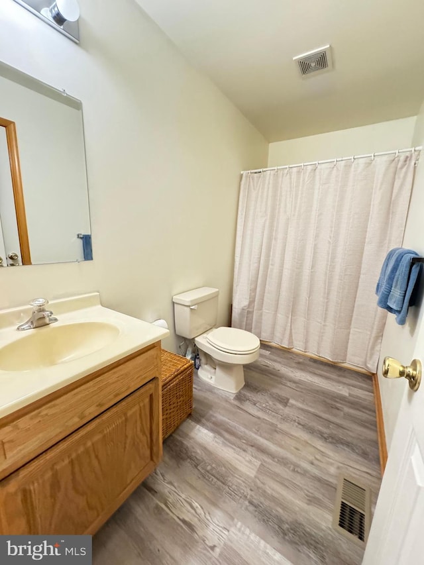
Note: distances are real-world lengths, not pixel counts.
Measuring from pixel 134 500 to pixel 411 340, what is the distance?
5.09 ft

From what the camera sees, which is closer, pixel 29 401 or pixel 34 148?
pixel 29 401

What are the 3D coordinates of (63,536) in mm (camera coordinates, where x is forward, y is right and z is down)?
(720, -472, 807)

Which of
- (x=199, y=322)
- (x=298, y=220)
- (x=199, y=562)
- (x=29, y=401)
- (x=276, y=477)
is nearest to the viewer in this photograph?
(x=29, y=401)

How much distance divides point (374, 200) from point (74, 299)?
2.28m

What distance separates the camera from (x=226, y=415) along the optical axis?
5.07 feet

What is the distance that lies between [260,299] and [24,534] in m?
2.20

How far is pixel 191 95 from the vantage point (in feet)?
5.39

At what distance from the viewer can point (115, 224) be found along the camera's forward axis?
1.29 metres

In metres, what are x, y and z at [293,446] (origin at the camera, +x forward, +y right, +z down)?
(1.34, 0.48, 0.97)

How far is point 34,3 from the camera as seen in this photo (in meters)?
0.89

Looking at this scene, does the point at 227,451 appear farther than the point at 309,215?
No

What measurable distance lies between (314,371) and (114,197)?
2145mm

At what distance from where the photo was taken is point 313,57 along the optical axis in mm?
1509

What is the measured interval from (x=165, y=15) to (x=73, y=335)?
71.4 inches

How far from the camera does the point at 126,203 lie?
4.35 feet

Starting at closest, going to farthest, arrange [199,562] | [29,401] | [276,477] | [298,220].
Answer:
[29,401] < [199,562] < [276,477] < [298,220]

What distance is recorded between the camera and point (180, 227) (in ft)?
5.73

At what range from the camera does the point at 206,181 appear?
6.38 feet

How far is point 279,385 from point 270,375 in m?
0.14

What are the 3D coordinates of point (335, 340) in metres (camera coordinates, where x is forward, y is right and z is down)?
(2.15, 1.17, 0.55)

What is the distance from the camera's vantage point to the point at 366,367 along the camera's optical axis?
81.4 inches

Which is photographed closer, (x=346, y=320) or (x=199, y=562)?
(x=199, y=562)
